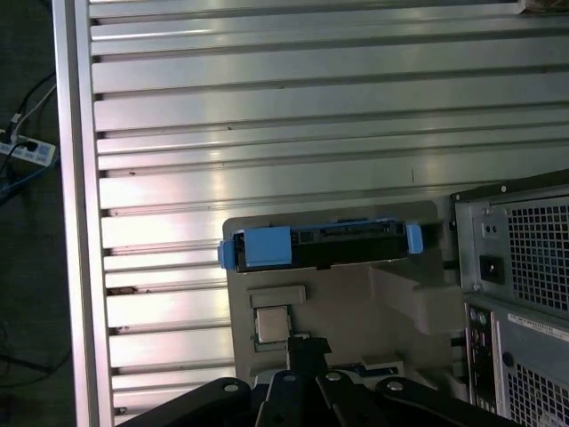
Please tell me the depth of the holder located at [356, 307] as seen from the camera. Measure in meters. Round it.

I'd say 0.35 meters.

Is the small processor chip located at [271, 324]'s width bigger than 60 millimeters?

Nope.

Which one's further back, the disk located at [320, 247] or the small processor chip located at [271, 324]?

It's the small processor chip.

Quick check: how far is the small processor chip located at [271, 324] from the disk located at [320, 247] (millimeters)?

It's about 163 millimeters.

